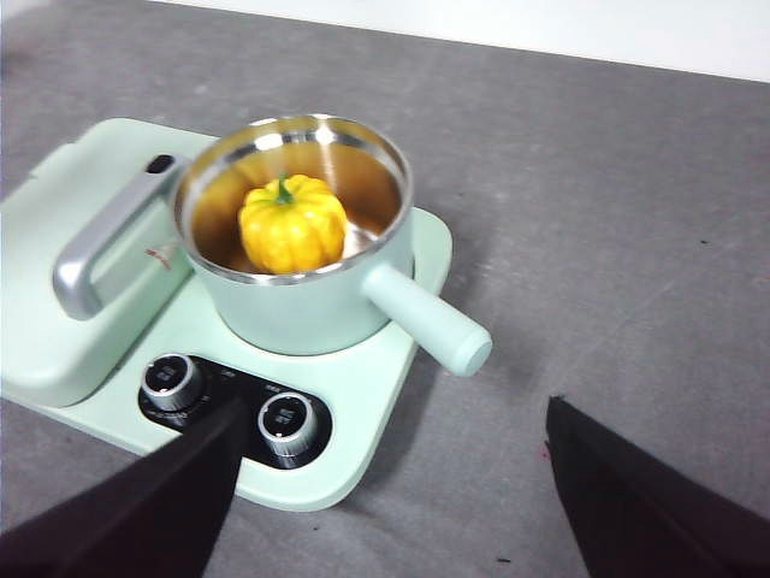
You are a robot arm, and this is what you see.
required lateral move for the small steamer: left
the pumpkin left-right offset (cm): 7.3 left
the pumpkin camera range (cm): 38.2
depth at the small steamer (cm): 33.4
